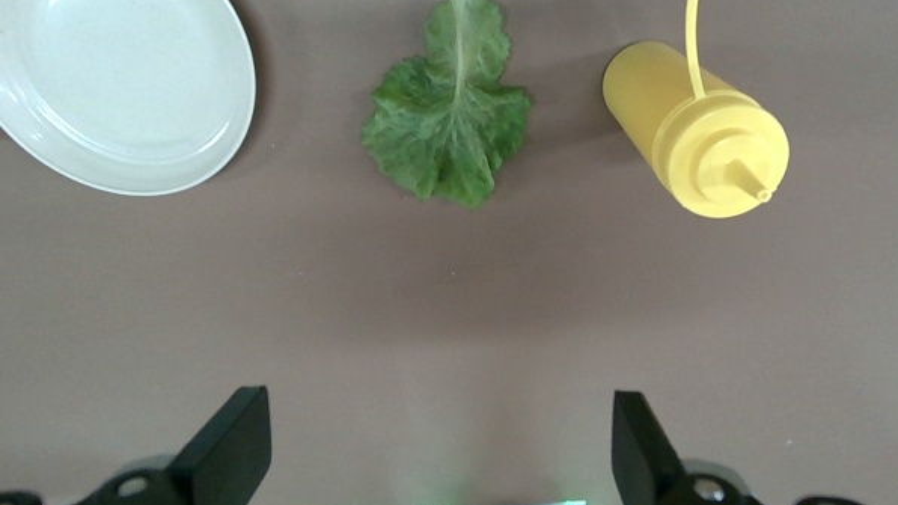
Question: Going sideways from the right border of the picture to the green lettuce leaf at pixel 448,116, would the path cross the yellow squeeze bottle at pixel 701,137's horizontal position?
Answer: yes

Question: Is it true or false that the green lettuce leaf at pixel 448,116 lies on the side of the yellow squeeze bottle at pixel 701,137 opposite the right?
Answer: true

Question: Compared with the yellow squeeze bottle at pixel 701,137, does the green lettuce leaf at pixel 448,116 need the focus ring turned more toward infinity?
Answer: yes

Question: Would a camera move just long enough to touch the yellow squeeze bottle at pixel 701,137 be too short to touch the green lettuce leaf at pixel 448,116?
Answer: yes

